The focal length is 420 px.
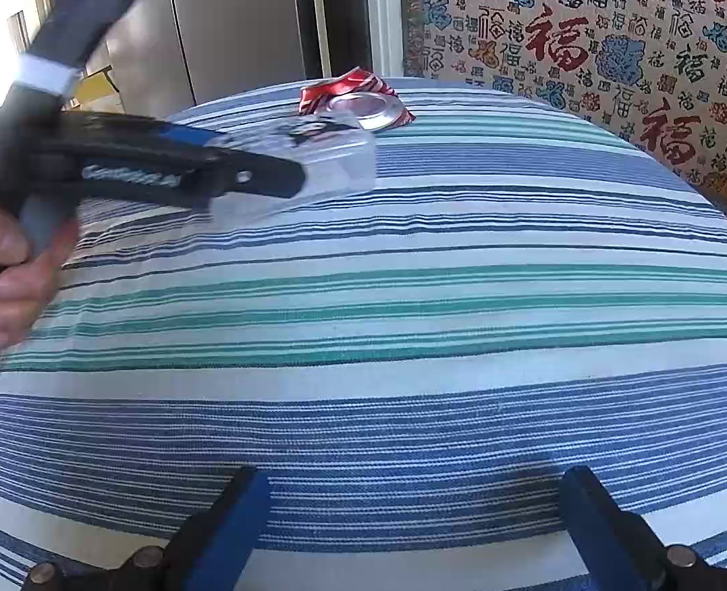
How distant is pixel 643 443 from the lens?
0.364 ft

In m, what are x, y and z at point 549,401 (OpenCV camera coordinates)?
(0.063, 0.035, 0.128)

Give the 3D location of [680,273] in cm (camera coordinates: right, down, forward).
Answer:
(16.2, -1.8, 17.0)

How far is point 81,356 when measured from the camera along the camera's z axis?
16.9 cm

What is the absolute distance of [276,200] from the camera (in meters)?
0.220

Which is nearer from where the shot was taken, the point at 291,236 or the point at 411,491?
the point at 411,491

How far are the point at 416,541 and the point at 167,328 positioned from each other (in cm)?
13.7

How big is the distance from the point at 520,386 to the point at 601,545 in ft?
0.226

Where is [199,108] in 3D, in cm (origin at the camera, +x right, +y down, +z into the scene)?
(-20.2, -23.1, 44.3)

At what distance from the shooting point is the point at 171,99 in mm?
1099

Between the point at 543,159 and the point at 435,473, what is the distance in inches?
9.21

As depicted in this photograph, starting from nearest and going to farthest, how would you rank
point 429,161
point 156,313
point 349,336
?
point 349,336 < point 156,313 < point 429,161

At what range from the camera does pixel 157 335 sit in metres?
0.171

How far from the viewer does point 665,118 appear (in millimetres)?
584

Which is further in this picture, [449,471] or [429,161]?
[429,161]

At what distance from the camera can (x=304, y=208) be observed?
0.228 metres

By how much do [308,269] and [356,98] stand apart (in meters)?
0.178

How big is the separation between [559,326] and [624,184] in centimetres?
15.8

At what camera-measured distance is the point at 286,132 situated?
214 millimetres

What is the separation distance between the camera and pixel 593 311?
0.512 ft

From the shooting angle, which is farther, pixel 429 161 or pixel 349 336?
pixel 429 161

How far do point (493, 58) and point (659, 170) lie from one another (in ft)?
1.899

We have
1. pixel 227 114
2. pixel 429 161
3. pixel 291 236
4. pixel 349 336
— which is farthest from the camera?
pixel 227 114
